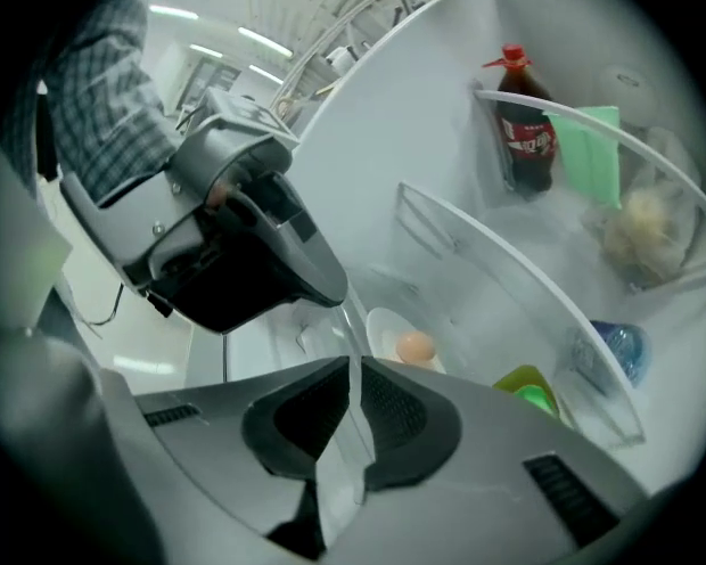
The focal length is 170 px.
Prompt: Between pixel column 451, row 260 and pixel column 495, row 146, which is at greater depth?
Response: pixel column 451, row 260

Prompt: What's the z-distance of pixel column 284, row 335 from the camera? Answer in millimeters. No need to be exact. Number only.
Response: 296

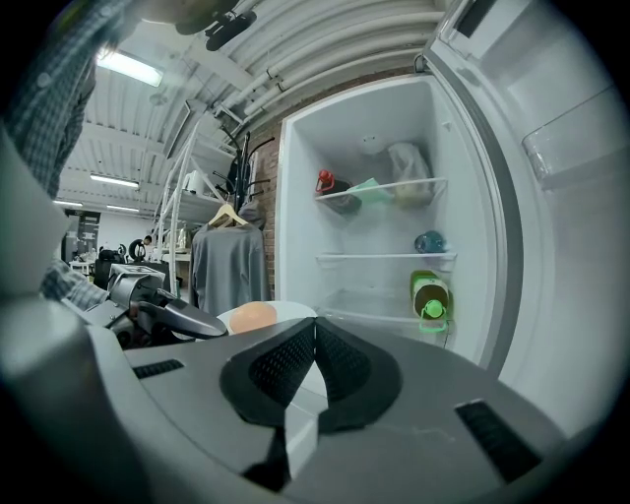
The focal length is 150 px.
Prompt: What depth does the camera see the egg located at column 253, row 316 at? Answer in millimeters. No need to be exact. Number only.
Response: 154

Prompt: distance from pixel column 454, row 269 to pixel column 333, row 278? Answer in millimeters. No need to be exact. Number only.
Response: 432

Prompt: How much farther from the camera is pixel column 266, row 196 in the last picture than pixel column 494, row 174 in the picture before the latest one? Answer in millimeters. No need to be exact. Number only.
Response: 990

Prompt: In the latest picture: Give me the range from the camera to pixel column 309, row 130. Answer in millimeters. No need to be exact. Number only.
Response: 416

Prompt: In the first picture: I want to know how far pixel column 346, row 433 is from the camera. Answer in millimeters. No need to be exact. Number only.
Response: 180

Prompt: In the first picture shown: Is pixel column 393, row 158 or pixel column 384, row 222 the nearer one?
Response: pixel column 393, row 158

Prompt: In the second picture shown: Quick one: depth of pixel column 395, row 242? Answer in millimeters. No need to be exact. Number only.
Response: 620

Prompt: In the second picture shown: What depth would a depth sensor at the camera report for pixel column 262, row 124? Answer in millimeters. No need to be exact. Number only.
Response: 1396

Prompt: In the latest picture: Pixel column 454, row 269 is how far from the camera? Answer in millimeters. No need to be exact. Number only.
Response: 313

